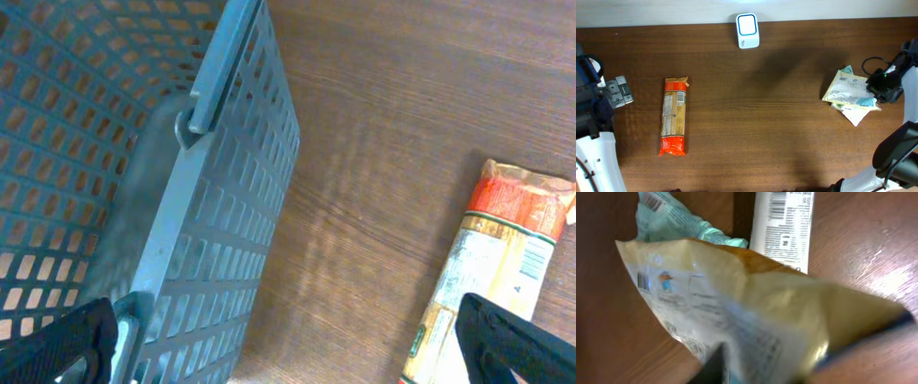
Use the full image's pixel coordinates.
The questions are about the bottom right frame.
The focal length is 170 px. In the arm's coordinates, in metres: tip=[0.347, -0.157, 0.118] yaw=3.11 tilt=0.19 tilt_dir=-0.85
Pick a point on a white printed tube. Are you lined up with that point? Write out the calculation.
White printed tube: pixel (781, 224)
Spot straight below the gripper: (759, 287)
Offset right in the picture ~ 0.020 m
Offset up in the picture ~ 0.071 m
Picture right, in the arm's axes = (cos(yaw), sin(yaw)) = (cos(3.11), sin(3.11)) = (-1.000, 0.032)
Picture up, in the arm's axes = (-sin(yaw), cos(yaw)) = (-0.032, -1.000)
Move = offset right * picture right + offset up * picture up = 0.020 * (-1.000, 0.032) + 0.071 * (-0.032, -1.000) = (-0.022, -0.070) m
New position = tip + move = (0.347, -0.157) + (-0.022, -0.070) = (0.325, -0.227) m
Distance to move = sqrt((-0.022)**2 + (-0.070)**2) = 0.073 m
Lined up (within 0.02 m)? 0.073 >= 0.02, so no
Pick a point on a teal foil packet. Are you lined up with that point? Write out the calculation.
Teal foil packet: pixel (672, 224)
Spot straight below the gripper: (759, 287)
Offset right in the picture ~ -0.091 m
Offset up in the picture ~ 0.072 m
Picture right, in the arm's axes = (cos(yaw), sin(yaw)) = (cos(3.11), sin(3.11)) = (-1.000, 0.032)
Picture up, in the arm's axes = (-sin(yaw), cos(yaw)) = (-0.032, -1.000)
Move = offset right * picture right + offset up * picture up = -0.091 * (-1.000, 0.032) + 0.072 * (-0.032, -1.000) = (0.089, -0.075) m
New position = tip + move = (0.347, -0.157) + (0.089, -0.075) = (0.436, -0.232) m
Distance to move = sqrt(0.089**2 + (-0.075)**2) = 0.116 m
Lined up (within 0.02 m)? 0.116 >= 0.02, so no
